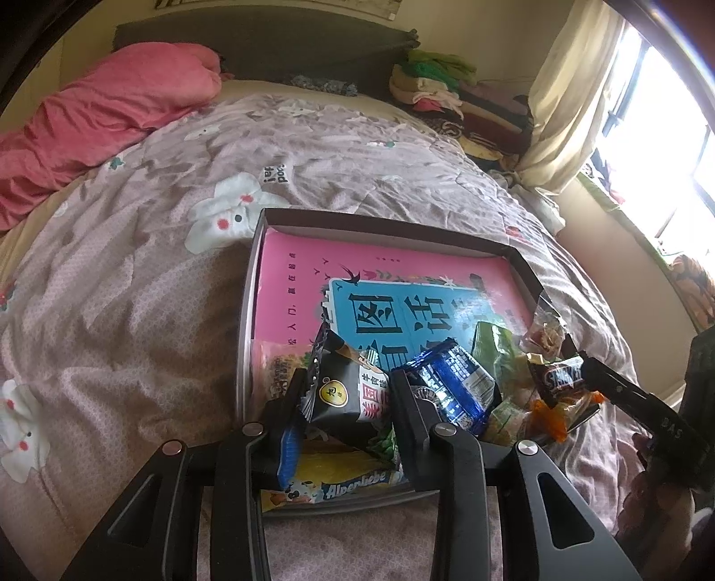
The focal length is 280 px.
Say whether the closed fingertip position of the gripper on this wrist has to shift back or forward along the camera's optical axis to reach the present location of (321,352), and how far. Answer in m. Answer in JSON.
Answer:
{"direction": "back", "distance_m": 0.023}

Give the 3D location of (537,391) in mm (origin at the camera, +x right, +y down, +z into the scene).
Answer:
(134, 62, 160)

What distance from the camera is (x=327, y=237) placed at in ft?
0.828

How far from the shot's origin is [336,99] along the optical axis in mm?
1066

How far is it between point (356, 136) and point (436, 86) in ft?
3.880

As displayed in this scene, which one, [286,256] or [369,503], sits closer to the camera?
[369,503]

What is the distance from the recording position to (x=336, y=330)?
198mm

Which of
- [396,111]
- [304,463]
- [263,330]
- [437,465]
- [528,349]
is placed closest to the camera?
[437,465]

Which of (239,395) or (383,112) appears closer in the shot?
(239,395)

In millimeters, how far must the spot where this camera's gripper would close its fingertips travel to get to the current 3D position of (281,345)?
65

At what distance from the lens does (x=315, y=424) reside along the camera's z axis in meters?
0.088

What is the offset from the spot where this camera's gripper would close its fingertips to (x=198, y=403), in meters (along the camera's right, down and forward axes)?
(-0.086, 0.020, 0.000)

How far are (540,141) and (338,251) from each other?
1.779 metres

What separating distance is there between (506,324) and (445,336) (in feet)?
0.277

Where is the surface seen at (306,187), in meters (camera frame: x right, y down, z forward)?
(-0.059, -0.152, 0.328)

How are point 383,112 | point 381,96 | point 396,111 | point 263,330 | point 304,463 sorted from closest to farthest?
point 304,463 < point 263,330 < point 383,112 < point 396,111 < point 381,96

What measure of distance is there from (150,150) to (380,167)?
422mm

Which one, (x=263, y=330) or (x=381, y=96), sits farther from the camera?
(x=381, y=96)

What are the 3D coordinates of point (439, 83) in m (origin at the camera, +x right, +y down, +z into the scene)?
(0.518, -1.312, 1.168)

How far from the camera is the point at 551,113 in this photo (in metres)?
1.040

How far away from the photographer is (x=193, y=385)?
5.25 inches

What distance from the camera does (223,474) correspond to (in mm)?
56

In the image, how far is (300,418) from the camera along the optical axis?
0.088 meters

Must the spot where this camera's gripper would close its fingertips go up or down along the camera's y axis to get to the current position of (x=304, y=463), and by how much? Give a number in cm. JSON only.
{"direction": "down", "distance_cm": 3.4}

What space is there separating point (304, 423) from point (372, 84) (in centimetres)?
199.3

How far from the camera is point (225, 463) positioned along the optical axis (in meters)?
0.061

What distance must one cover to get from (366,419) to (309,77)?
6.072 feet
